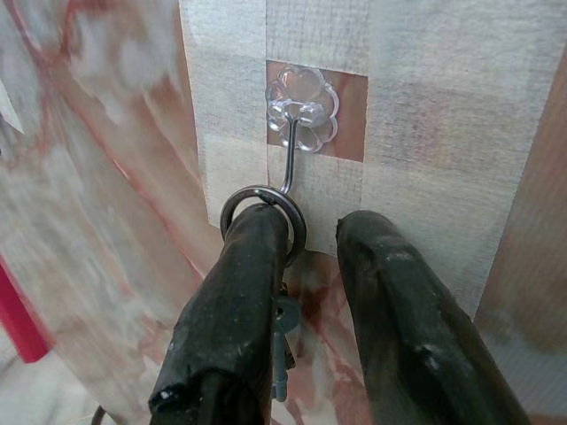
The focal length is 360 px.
1. What's the depth to pixel [14, 66] (centimeters)? Format: JSON
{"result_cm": 21}
2. Tell me which of pixel [481, 49] and pixel [344, 323] sits nearer to the lens. Format: JSON
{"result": "pixel [481, 49]"}
3. I'd like the distance from the camera to pixel [510, 67]. Answer in centimeters. Format: JSON
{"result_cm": 7}
